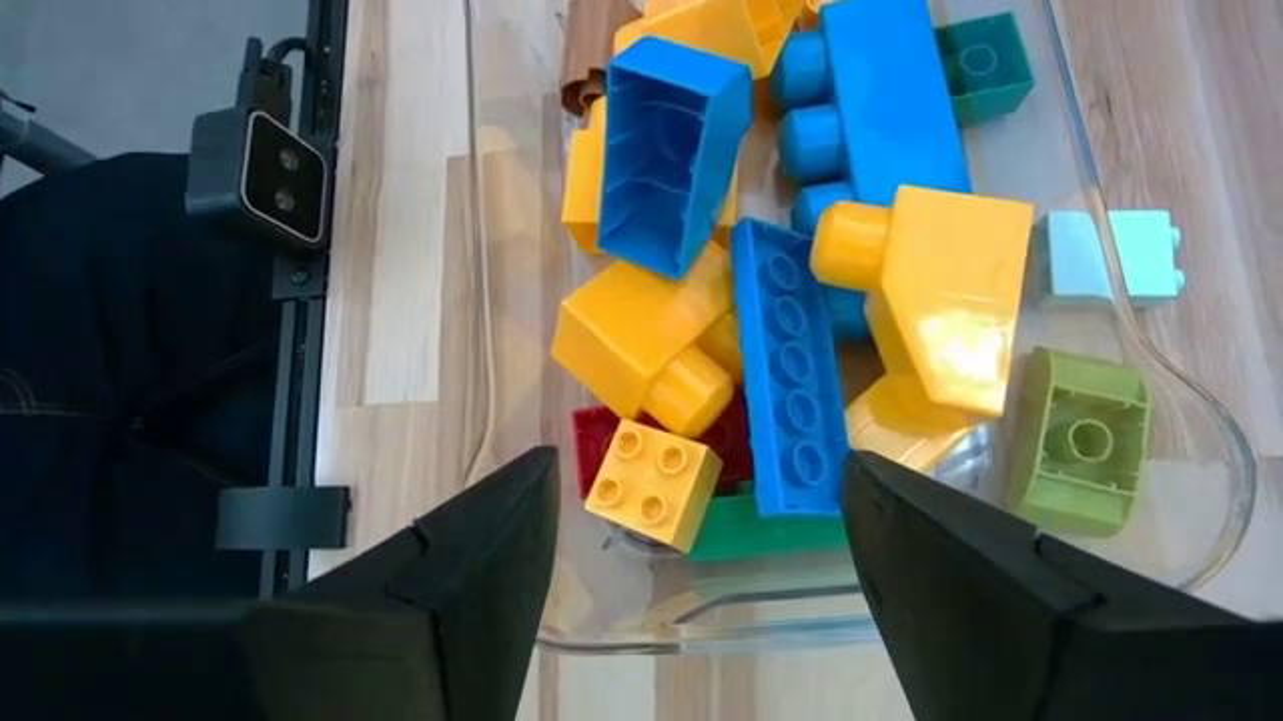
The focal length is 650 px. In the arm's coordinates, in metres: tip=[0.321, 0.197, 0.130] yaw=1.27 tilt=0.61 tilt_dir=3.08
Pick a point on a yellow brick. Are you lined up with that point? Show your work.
Yellow brick: pixel (656, 477)
Where the gripper would land if lowered straight down: (728, 498)
Gap right in the image ≈ -0.020 m
Gap up in the image ≈ 0.005 m
Image right, in the arm's axes = (cos(yaw), sin(yaw)) = (cos(1.27), sin(1.27)) = (0.296, 0.955)
Image up, in the arm's axes = (-sin(yaw), cos(yaw)) = (-0.955, 0.296)
Move = gap right × image right + gap up × image up = -0.020 × (0.296, 0.955) + 0.005 × (-0.955, 0.296) = (-0.011, -0.018) m
Goal = tip + move = (0.321, 0.197) + (-0.011, -0.018) = (0.310, 0.179) m
Distance to move = √((-0.011)² + (-0.018)²) = 0.021 m
Lined up (within 0.02 m)? 0.021 ≥ 0.02, so no
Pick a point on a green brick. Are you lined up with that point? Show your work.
Green brick: pixel (1085, 399)
Where the gripper would land if lowered straight down: (728, 498)
Gap right in the image ≈ 0.119 m
Gap up in the image ≈ 0.032 m
Image right, in the arm's axes = (cos(yaw), sin(yaw)) = (cos(1.27), sin(1.27)) = (0.296, 0.955)
Image up, in the arm's axes = (-sin(yaw), cos(yaw)) = (-0.955, 0.296)
Move = gap right × image right + gap up × image up = 0.119 × (0.296, 0.955) + 0.032 × (-0.955, 0.296) = (0.005, 0.123) m
Goal = tip + move = (0.321, 0.197) + (0.005, 0.123) = (0.326, 0.320) m
Distance to move = √(0.005² + 0.123²) = 0.123 m
Lined up (within 0.02 m)? 0.123 ≥ 0.02, so no
